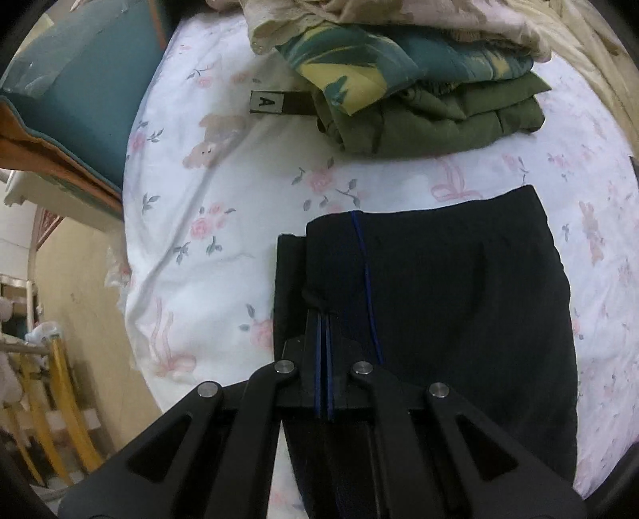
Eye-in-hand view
Let me know how far beyond point (397, 258) point (498, 147) sits along the viewing direction.
2.7 cm

Give me the depth of the floral bedsheet at (208, 192).
19.0 cm

Taking 5.3 cm as the threshold, is point (249, 387) beyond it from the camera?
yes

does the camera sit more than 10 cm from point (138, 329)
yes

How far is the floral bedsheet at (208, 192) from point (249, 387)?
17.3 cm

How far into the scene is point (247, 315), counting from the camera?
17.5 cm

i need the depth for point (371, 212)
18.8 cm

